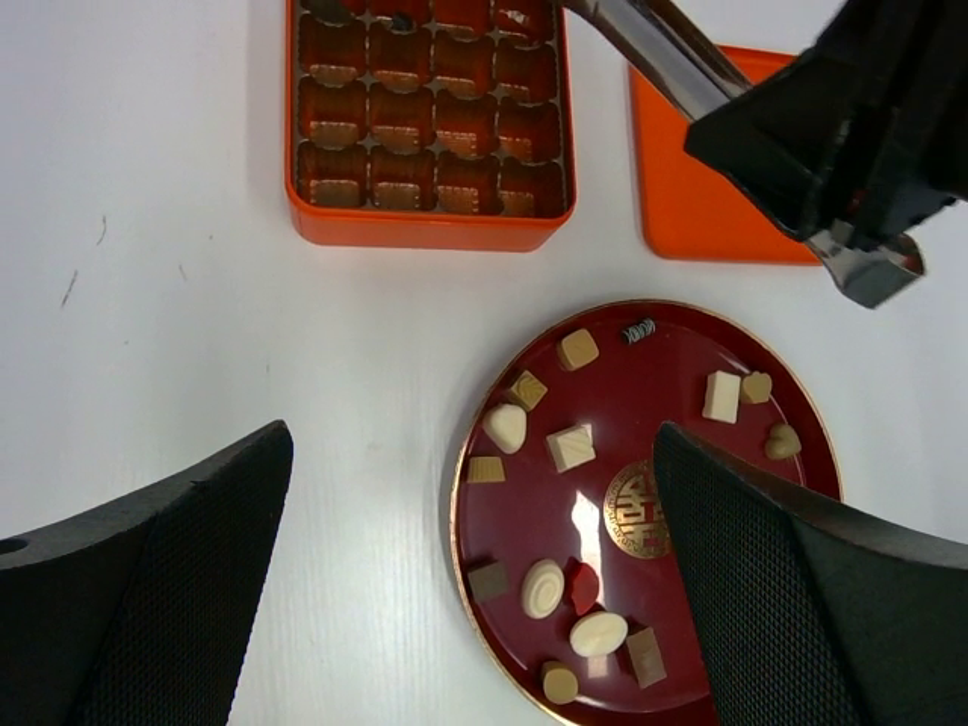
L/R offset to the dark red plate located at column 569, row 518 from the tips? [cm] 6.3 cm right.
How far ahead of the fingertips, in the direction they point, is the gold emblem located at column 632, row 515? [cm] Around 10.8 cm.
How far apart are the fingertips and the orange box located at column 409, row 155? [cm] Around 30.1 cm.
In the left-right direction, how far is the gold emblem located at column 632, row 515 from the fingers? [cm] 11.0 cm right.
how far do I still have to push forward to be even with the dark red plate located at column 569, row 518
[cm] Around 10.2 cm.
